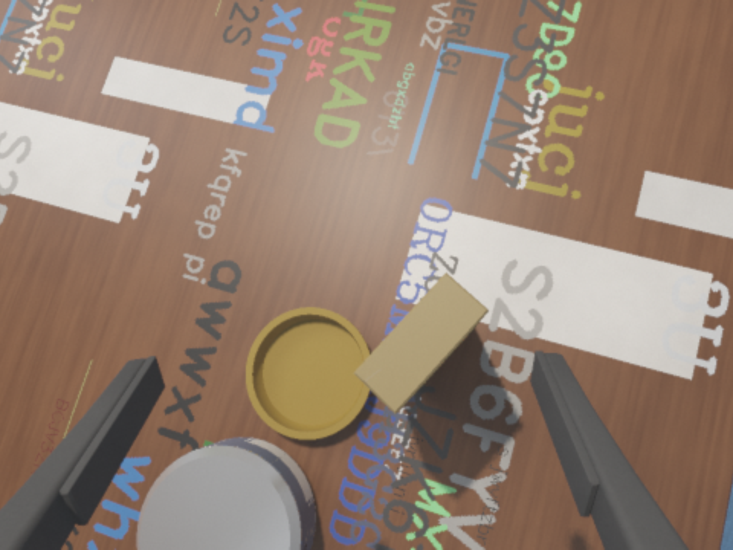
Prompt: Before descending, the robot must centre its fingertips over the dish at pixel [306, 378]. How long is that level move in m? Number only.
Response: 0.055

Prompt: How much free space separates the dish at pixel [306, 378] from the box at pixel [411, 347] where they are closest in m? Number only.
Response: 0.008

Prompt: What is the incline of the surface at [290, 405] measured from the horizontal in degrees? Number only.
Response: 0

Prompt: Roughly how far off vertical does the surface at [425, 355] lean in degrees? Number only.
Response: 90

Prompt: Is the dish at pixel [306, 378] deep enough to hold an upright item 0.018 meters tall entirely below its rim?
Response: No

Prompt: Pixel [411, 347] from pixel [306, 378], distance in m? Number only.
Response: 0.125

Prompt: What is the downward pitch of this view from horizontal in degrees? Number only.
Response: 76

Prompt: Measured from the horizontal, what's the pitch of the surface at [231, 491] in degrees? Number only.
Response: 0

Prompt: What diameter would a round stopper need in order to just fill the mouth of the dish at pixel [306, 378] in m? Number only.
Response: 0.063

